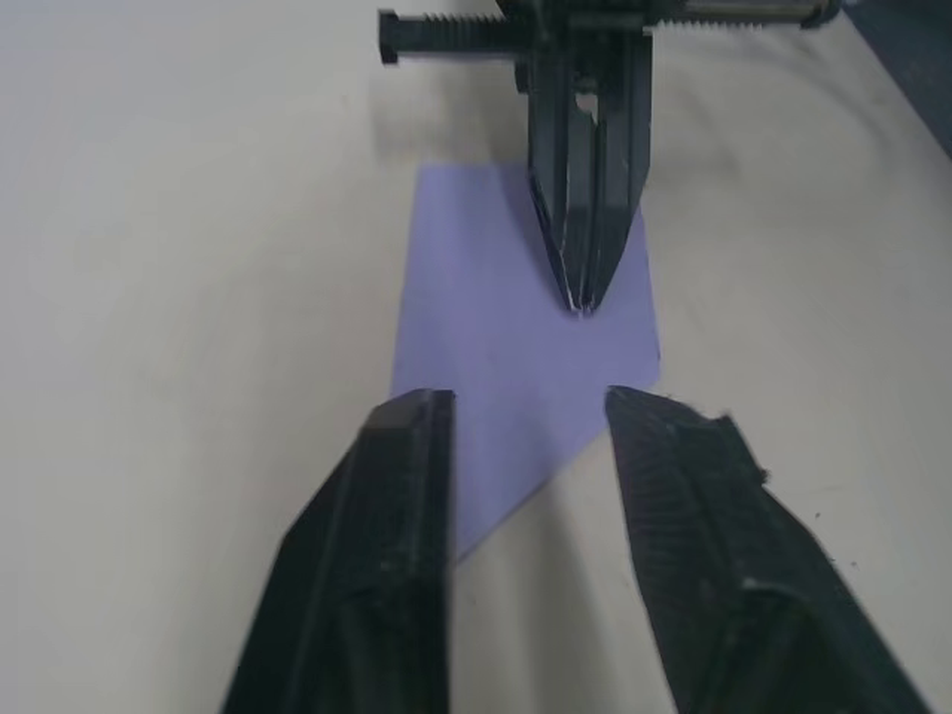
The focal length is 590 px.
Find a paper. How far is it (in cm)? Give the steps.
Location: (487, 333)
Opposite edges: (394, 361), (658, 361)
Size in pixels = 658 − 394 = 264 px
Actual size ≈ 7.0 cm
Depth = focal length × actual size / size in pixels = 590 × 7.0 / 264 = 15.6 cm
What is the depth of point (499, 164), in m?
0.19
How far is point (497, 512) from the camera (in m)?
0.14
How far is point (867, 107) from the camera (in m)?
0.21
